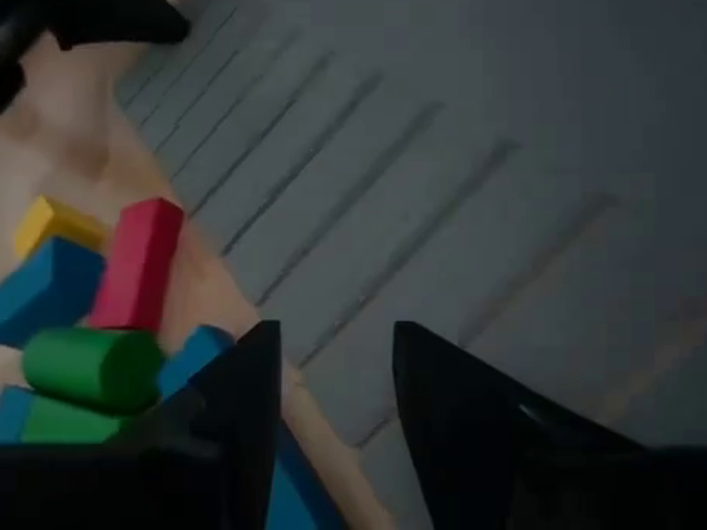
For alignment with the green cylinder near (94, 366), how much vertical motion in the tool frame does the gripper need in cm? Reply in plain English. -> Offset is 5.3 cm down.
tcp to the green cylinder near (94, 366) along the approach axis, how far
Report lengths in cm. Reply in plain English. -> Around 7.0 cm forward.
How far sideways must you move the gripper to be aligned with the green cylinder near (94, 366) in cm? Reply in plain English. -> Should be 8.7 cm to the left.
